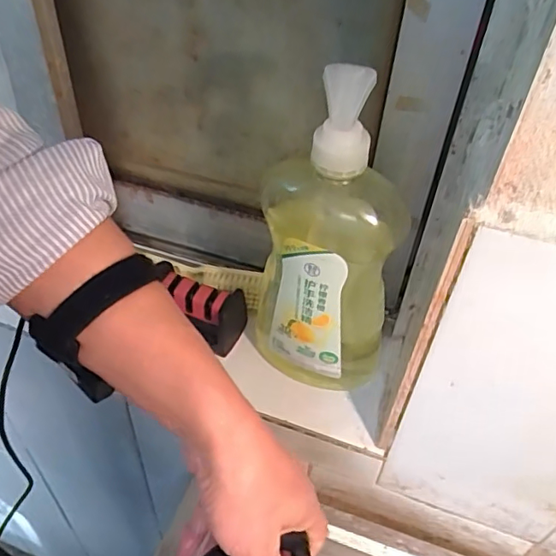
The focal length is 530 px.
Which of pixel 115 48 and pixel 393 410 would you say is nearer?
pixel 393 410

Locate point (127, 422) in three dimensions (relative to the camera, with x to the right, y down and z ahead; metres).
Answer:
(-0.160, 0.154, 0.568)

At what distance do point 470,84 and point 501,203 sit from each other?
0.344ft

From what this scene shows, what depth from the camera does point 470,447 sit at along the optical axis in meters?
0.396

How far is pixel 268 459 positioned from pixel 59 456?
0.494 m

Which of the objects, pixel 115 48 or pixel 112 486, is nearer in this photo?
pixel 115 48

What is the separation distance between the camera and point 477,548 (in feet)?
1.591

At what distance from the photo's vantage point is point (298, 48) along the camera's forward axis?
1.364 feet

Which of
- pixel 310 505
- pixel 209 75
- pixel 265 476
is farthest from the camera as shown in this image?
pixel 209 75

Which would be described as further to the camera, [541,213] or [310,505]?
[310,505]

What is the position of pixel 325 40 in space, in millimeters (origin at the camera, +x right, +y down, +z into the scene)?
(37, -183, 411)

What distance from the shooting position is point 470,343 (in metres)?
0.327

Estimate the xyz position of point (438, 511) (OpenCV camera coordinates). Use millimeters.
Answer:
(141, 206, 469)

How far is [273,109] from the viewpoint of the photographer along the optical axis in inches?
17.69

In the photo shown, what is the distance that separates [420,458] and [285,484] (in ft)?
0.515

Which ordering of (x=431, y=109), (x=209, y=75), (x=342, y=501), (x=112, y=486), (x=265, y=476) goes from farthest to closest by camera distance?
1. (x=112, y=486)
2. (x=342, y=501)
3. (x=209, y=75)
4. (x=431, y=109)
5. (x=265, y=476)

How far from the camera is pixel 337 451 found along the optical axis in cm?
45.9

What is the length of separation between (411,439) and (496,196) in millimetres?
222

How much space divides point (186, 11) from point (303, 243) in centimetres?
21.3

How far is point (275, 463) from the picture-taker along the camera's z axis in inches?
12.66

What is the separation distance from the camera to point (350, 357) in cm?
47.3

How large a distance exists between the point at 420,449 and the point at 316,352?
11.2cm

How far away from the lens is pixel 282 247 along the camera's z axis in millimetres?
379
